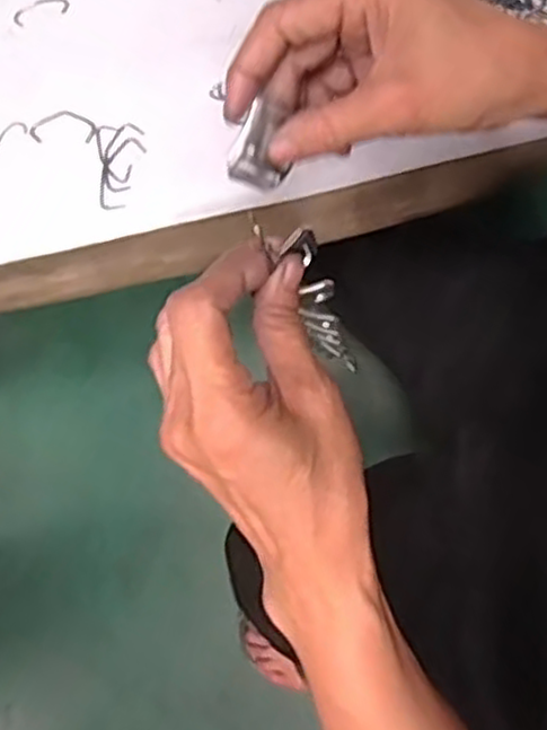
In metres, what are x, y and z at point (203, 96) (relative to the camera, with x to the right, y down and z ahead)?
(-0.041, -0.158, 0.458)

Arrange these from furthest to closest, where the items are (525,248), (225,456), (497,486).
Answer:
(525,248), (497,486), (225,456)

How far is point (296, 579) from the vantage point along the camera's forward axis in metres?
0.306

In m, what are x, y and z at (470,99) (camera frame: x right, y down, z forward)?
(0.072, -0.096, 0.277)

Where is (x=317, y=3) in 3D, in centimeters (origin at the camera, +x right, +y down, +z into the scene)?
(1.6, -13.0, 27.4)

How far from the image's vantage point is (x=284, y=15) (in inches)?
10.92

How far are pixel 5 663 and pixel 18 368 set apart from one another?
43.3cm

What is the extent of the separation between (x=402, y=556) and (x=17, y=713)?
87.2cm

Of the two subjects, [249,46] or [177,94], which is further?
[177,94]

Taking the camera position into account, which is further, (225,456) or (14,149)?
(14,149)

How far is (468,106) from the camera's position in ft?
0.912

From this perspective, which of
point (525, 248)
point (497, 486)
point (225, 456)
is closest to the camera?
point (225, 456)

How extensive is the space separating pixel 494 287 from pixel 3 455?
0.974 meters

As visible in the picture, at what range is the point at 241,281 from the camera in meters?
0.287

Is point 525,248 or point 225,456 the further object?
point 525,248

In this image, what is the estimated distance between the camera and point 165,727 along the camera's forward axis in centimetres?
127.4

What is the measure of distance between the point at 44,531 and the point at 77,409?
0.199 meters

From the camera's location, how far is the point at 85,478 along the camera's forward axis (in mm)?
1377

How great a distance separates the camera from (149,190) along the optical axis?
457mm

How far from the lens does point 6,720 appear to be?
122.0cm

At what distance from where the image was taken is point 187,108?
1.507 feet

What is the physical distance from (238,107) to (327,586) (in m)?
0.179

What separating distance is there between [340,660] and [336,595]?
2.5 centimetres
